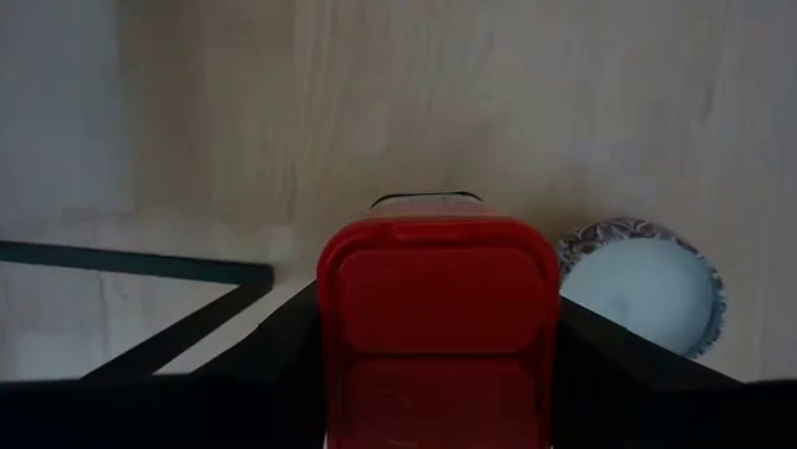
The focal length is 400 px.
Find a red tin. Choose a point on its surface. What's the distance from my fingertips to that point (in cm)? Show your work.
Where the fingertips would meet: pixel (438, 299), depth ~ 11.0 cm
Red tin: pixel (435, 299), depth ~ 7.2 cm
Forward = object depth - fingertip depth = 7.2 - 11.0 = -3.8 cm
Right of the fingertips ~ -0.4 cm
Down from the fingertips ~ -0.6 cm
Straight-line distance = sqrt(forward**2 + right**2 + down**2) = sqrt((-3.8)**2 + (-0.4)**2 + (-0.6)**2) = 3.9 cm
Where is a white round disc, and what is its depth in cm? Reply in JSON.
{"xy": [641, 286], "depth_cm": 14.3}
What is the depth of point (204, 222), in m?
0.198
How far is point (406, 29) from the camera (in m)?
0.167
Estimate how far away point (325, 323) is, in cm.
7.7
